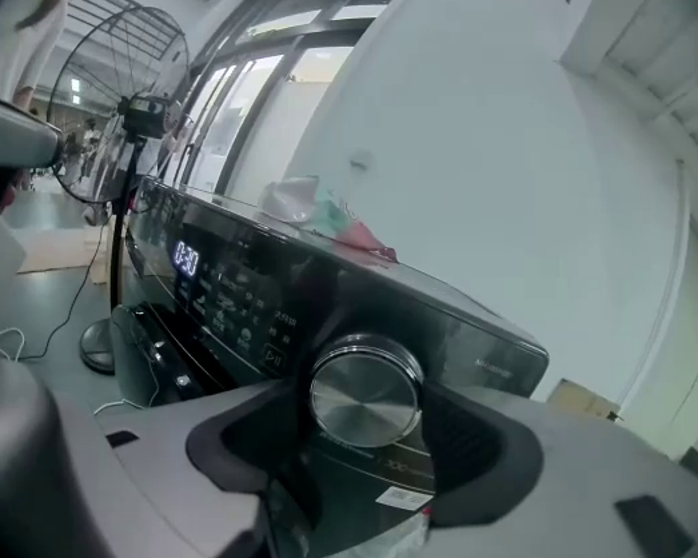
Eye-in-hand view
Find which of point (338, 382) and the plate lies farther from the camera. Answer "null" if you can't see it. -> null
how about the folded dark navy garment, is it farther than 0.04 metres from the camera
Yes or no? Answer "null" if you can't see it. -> null
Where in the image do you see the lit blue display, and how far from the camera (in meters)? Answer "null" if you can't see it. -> (186, 259), 0.129 metres
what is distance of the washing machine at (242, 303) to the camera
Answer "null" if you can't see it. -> 0.114 metres
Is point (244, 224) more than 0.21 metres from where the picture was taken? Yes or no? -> no
